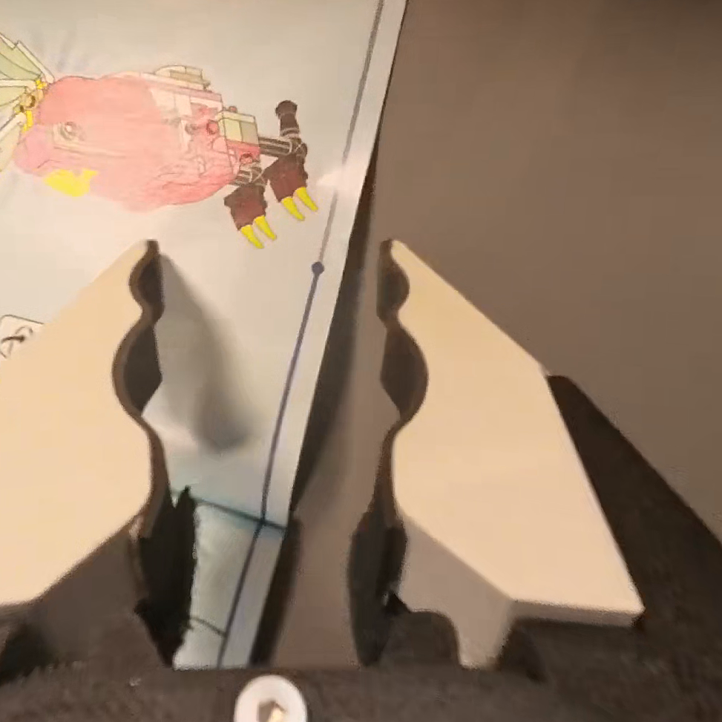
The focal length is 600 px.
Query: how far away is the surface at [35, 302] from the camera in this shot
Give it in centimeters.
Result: 14.6 cm
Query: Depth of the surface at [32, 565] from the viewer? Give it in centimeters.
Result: 6.3 cm
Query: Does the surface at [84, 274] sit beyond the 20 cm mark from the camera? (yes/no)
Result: No
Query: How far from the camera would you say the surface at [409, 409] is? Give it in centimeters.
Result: 10.8 cm
